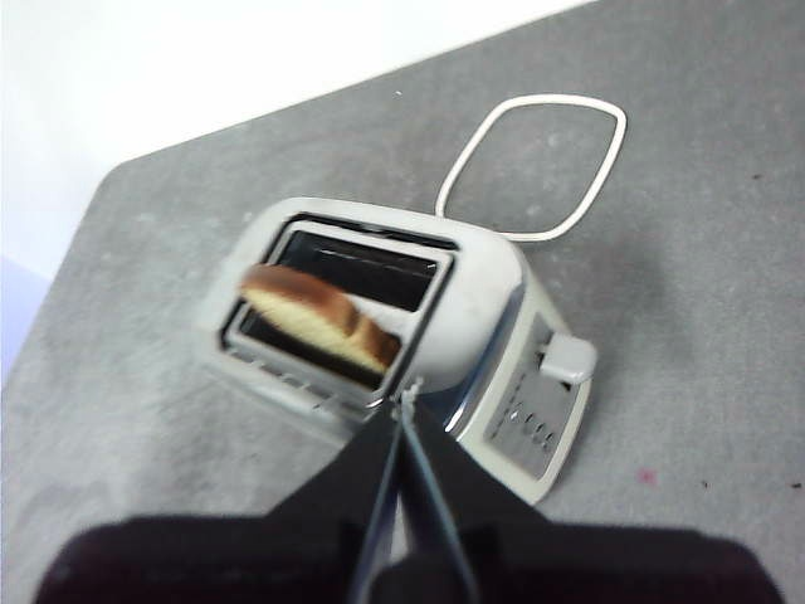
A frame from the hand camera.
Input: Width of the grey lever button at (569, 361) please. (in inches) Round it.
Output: approx. 1 inch
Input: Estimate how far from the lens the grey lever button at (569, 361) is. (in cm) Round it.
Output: approx. 33 centimeters
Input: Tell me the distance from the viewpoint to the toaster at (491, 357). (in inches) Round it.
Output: approx. 12 inches
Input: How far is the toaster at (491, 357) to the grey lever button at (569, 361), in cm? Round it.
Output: approx. 5 centimeters
